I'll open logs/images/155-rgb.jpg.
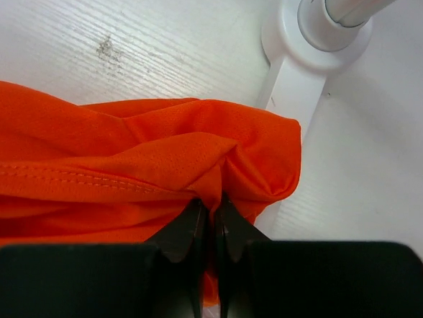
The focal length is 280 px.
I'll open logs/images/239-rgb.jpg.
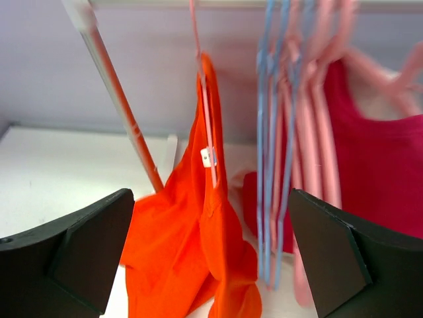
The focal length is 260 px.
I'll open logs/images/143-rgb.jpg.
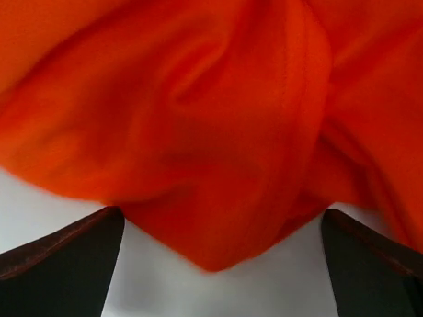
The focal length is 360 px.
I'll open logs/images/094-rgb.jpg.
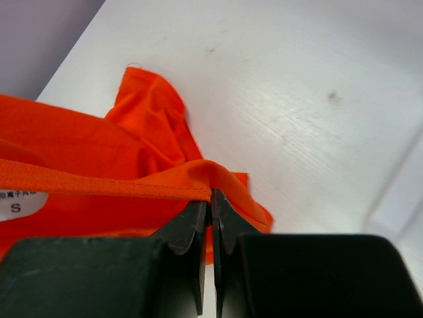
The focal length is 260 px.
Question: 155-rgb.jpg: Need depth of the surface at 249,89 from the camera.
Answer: Roughly 17.9 centimetres from the viewpoint.

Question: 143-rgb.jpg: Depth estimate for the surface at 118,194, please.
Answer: Roughly 14.5 centimetres.

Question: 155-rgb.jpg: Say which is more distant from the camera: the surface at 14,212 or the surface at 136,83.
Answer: That's the surface at 136,83.

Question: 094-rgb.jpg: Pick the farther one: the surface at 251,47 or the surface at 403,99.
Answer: Looks like the surface at 251,47.

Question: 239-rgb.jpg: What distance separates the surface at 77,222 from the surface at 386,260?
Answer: It comes to 9.7 centimetres.

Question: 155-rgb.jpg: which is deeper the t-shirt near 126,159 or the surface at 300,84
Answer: The more distant is the surface at 300,84.

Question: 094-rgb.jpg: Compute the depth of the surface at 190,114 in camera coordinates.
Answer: Looks like 39.1 centimetres.

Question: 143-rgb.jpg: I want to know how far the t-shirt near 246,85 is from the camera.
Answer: Its depth is about 13.0 centimetres.

